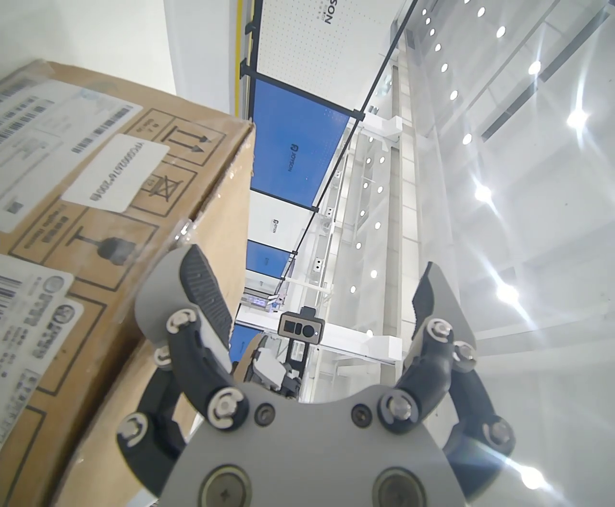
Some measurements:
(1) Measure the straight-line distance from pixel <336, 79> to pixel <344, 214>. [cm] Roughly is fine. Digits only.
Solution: 939
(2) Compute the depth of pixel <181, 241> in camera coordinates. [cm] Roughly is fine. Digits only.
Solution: 11
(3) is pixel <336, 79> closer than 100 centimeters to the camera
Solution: no
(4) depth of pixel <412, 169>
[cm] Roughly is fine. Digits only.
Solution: 1024
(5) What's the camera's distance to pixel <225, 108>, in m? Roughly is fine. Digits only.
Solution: 1.95
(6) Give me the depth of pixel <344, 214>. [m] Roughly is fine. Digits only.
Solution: 11.19
